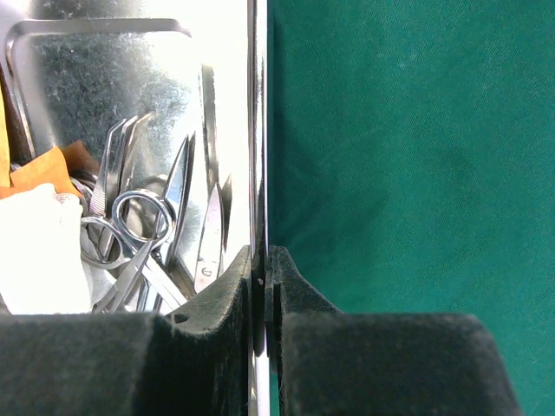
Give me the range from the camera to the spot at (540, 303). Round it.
0.17m
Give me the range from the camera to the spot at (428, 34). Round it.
0.13m
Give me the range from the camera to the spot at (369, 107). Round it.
0.14m
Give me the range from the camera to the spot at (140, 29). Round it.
0.15m
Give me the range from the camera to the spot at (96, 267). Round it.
0.17m
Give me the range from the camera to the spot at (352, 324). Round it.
0.03m
